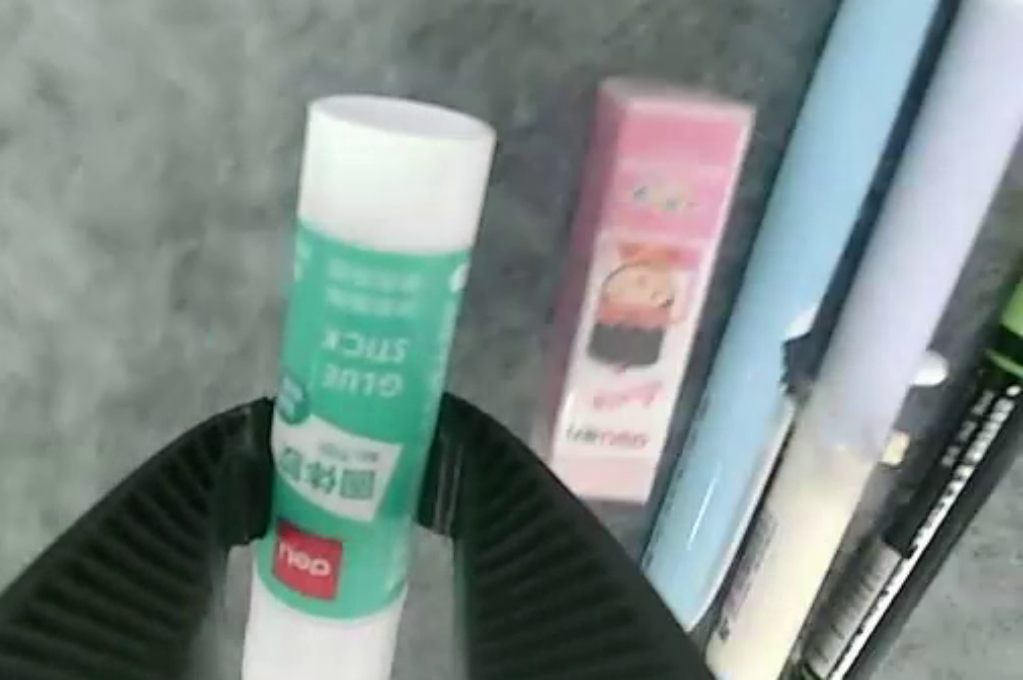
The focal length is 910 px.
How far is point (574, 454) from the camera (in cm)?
13.2
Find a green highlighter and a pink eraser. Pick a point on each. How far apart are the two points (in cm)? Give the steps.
Green highlighter: pixel (886, 581), depth ≈ 15.8 cm
Pink eraser: pixel (665, 156), depth ≈ 11.5 cm
Gap in the image plane ≈ 8.4 cm
Depth gap = 15.8 − 11.5 = 4.3 cm
Total distance = √(gap in the image plane² + depth gap²) = √(8.4² + 4.3²) = 9.4 cm
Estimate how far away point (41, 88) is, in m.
0.132
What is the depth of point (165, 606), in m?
0.093
